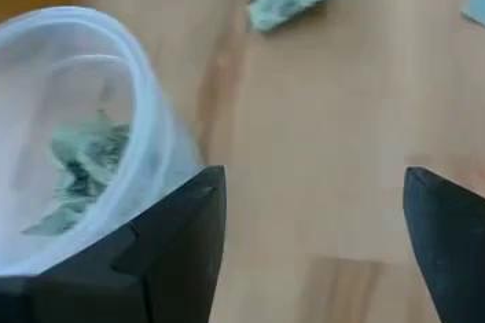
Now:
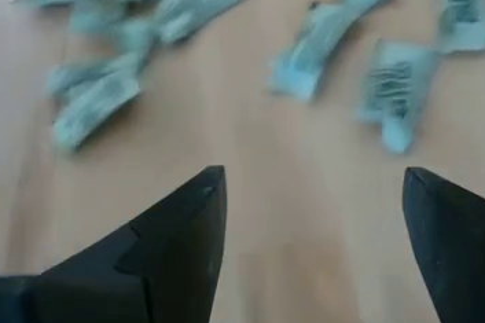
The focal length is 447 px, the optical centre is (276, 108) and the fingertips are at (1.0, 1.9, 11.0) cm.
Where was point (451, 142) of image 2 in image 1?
out of view
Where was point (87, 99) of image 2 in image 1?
out of view
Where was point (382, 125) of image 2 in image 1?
out of view
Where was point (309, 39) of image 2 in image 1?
out of view
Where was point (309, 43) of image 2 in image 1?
out of view
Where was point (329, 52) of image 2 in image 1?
out of view
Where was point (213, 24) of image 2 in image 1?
out of view
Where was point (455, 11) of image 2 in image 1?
out of view
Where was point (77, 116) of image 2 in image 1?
[274, 2]
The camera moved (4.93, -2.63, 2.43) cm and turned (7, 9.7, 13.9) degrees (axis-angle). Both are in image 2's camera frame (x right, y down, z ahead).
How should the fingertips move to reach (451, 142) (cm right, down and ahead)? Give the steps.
Match in image 1: out of view, so can't triangulate
Estimated depth ~ 18.8 cm
Right of the camera = (x - centre x) * depth / focal length = (451 - 276) * 18.8 / 447 = 7.4 cm
Down from the camera = (y - centre y) * depth / focal length = (142 - 108) * 18.8 / 447 = 1.4 cm
From the fingertips = (right, down, depth) - fingertips = (7.4, 1.4, 18.8) - (1.0, 1.9, 11.0) = (6.4, -0.5, 7.8) cm
Between the fingers? no
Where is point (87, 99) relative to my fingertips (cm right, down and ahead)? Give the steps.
Match in image 1: out of view, so can't triangulate
Estimated depth ~ 22.7 cm
Right of the camera = (x - centre x) * depth / focal length = (87 - 276) * 22.7 / 447 = -9.6 cm
Down from the camera = (y - centre y) * depth / focal length = (99 - 108) * 22.7 / 447 = -0.5 cm
From the fingertips = (right, down, depth) - fingertips = (-9.6, -0.5, 22.7) - (1.0, 1.9, 11.0) = (-10.6, -2.4, 11.7) cm
Between the fingers? no
